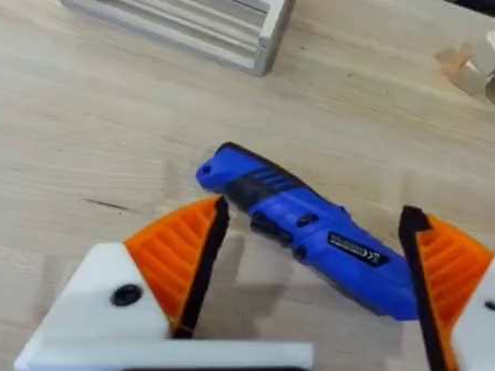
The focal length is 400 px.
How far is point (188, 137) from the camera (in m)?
0.336
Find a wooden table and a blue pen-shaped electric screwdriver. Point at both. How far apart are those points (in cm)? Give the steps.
Wooden table: at (49, 130), depth: about 31.1 cm
Blue pen-shaped electric screwdriver: at (307, 232), depth: about 28.9 cm
Gap in the image plane: about 21.4 cm
Depth gap = 31.1 - 28.9 = 2.2 cm
Distance = sqrt(gap in the image plane^2 + depth gap^2) = sqrt(21.4^2 + 2.2^2) = 21.5 cm
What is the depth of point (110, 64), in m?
0.340
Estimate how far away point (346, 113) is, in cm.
38.2
